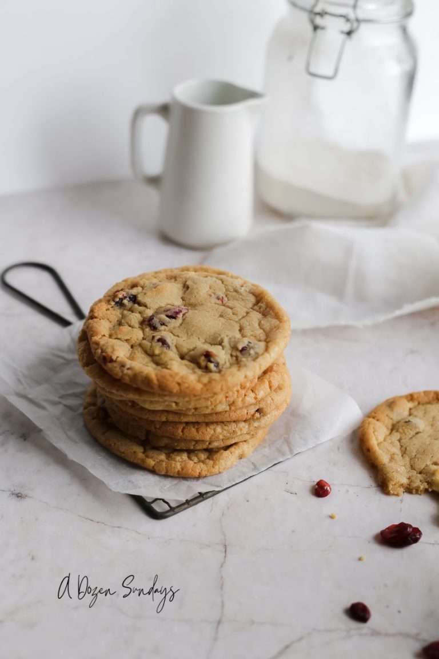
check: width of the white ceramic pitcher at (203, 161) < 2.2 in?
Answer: No
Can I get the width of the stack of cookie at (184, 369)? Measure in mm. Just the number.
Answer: 102
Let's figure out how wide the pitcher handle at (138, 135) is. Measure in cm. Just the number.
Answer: 3
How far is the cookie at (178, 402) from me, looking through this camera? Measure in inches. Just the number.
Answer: 20
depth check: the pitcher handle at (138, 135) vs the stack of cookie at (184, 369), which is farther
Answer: pitcher handle
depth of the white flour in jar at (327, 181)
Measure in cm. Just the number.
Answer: 70
